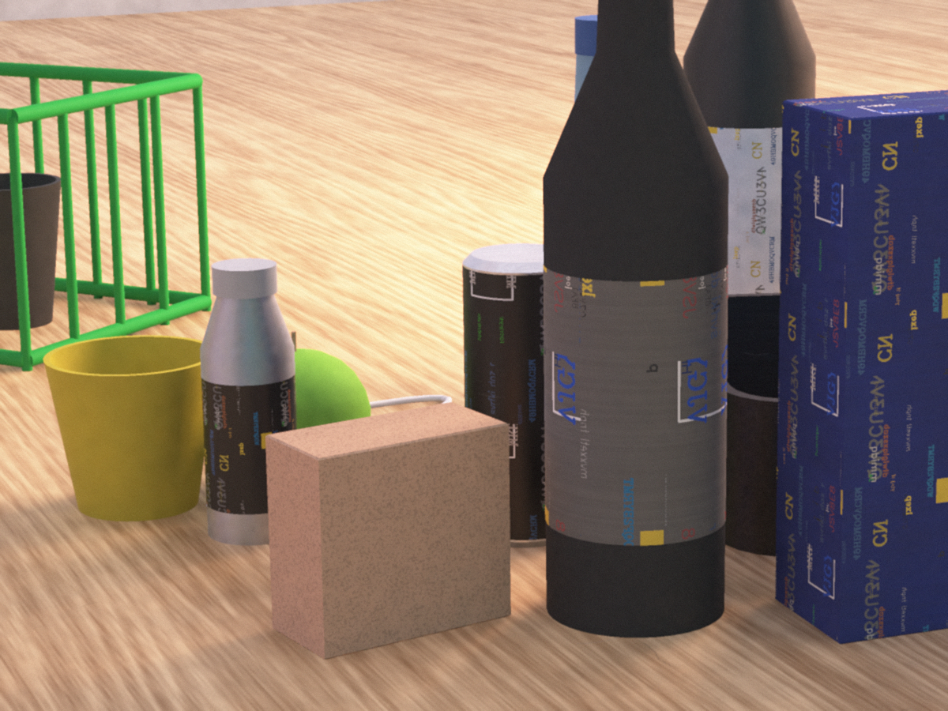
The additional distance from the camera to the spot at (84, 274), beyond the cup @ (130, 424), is 0.6 m.
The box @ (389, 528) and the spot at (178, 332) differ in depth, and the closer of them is the box @ (389, 528).
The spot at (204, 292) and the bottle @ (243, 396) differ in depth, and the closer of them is the bottle @ (243, 396).
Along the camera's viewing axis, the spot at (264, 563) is 1.1 m out.
